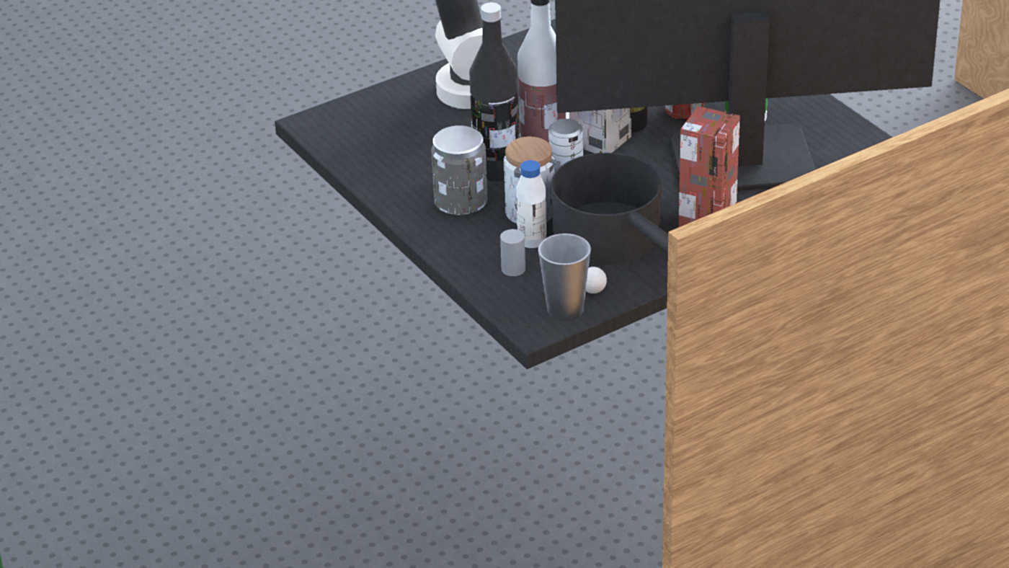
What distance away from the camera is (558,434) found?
432.9 cm

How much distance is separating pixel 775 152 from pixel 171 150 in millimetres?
1767

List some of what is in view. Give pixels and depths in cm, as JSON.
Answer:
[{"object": "cylinder", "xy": [512, 252], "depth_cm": 354.1}, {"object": "box", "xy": [708, 163], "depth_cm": 351.9}]

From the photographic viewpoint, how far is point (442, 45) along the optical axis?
391.9cm

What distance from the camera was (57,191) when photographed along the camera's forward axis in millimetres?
5006

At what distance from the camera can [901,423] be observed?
3.38 m

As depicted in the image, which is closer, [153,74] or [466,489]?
[466,489]

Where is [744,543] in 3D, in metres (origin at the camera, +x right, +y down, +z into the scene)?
(0.340, 0.366, 3.306)

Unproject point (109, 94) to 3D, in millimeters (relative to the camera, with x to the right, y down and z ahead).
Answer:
(-898, -430, 5307)

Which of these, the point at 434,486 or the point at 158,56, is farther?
the point at 158,56

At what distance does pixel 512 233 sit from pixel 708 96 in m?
0.41

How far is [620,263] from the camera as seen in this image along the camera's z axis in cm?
358.5

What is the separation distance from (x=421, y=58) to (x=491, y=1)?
0.30m

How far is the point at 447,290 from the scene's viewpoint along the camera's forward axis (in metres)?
3.57

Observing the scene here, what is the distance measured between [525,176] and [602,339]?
1.04 m

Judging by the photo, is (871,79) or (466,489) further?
(466,489)

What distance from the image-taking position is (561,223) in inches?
141.02

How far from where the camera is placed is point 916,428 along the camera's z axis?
3402mm
